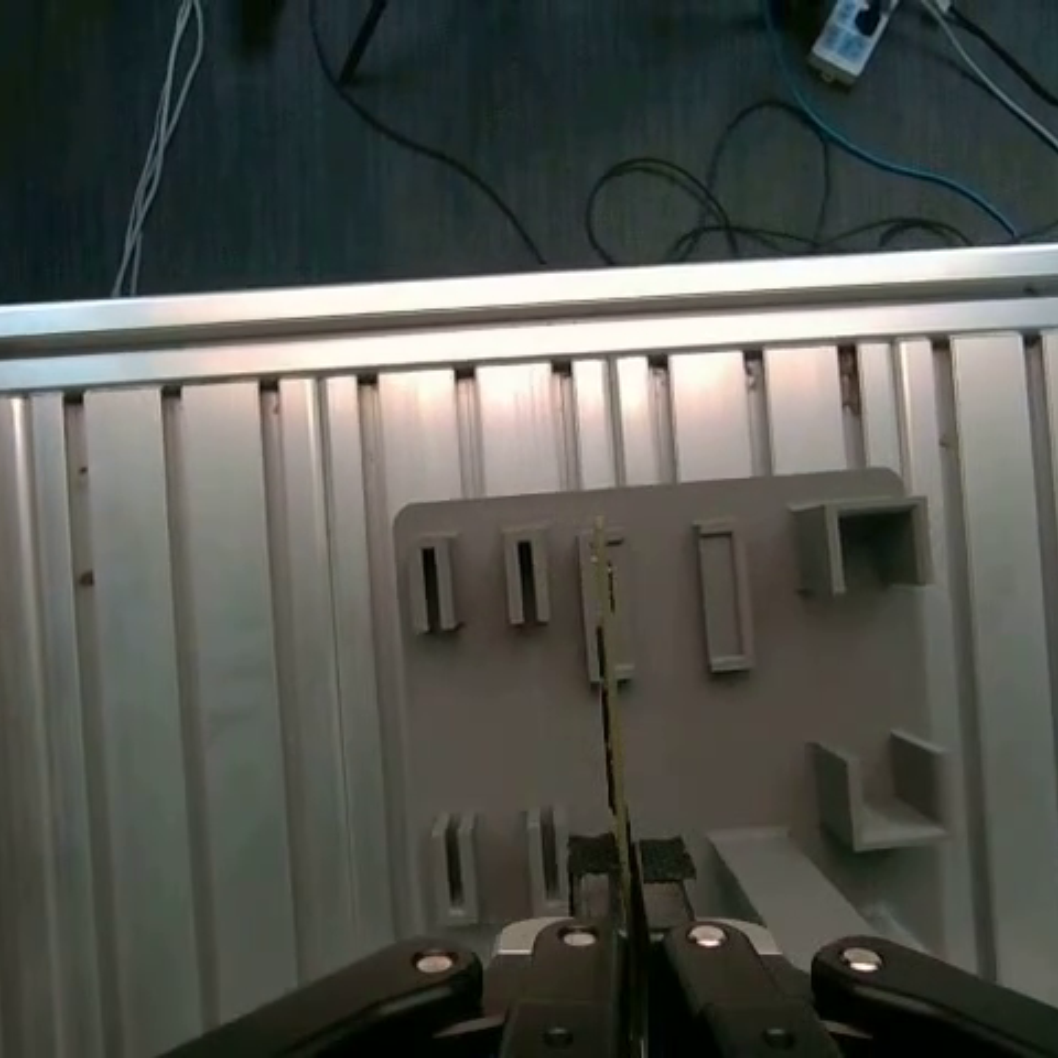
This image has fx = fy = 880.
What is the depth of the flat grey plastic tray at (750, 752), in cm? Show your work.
Real span ≈ 20.8 cm
Opposite edges: (403, 714), (919, 690)
Apparent span = √((919 − 403)² + (714 − 690)²) = 517 px
Depth = focal length × real span ÷ apparent span = 880 × 20.8 ÷ 517 = 35.4 cm
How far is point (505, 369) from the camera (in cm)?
36.0
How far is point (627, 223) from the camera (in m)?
1.221
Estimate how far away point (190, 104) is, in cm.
120.5
